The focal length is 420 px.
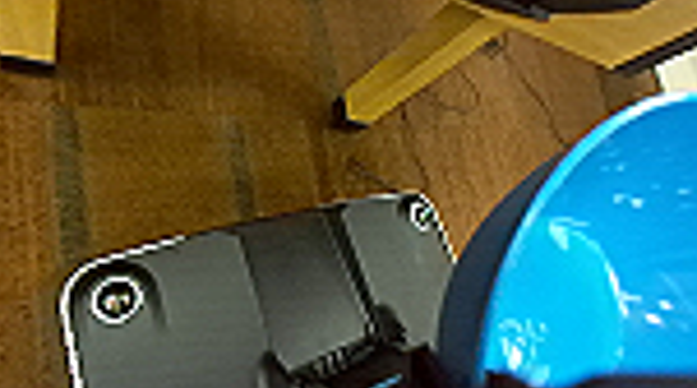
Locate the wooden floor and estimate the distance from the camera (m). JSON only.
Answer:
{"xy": [150, 140], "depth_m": 0.881}

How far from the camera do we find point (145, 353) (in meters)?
0.531

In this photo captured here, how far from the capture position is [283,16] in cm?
115.3

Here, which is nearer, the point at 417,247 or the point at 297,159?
the point at 417,247

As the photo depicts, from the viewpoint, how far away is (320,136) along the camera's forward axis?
1.138 metres

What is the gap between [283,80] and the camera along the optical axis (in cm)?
110.1

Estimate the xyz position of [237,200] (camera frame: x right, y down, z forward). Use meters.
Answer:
(-0.260, 0.016, 0.998)

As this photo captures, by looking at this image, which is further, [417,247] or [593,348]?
[417,247]

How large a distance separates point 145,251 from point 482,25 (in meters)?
0.681

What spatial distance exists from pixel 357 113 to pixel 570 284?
3.044 feet

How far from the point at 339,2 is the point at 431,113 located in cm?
41.9

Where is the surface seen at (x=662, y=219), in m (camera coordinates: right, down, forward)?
(0.134, 0.011, 0.174)

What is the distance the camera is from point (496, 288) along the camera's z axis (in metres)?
0.160

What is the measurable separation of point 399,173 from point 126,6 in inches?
29.04

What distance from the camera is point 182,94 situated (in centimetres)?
91.8

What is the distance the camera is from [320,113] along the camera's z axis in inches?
45.10

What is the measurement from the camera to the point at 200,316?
1.884 feet

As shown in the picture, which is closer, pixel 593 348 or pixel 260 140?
pixel 593 348
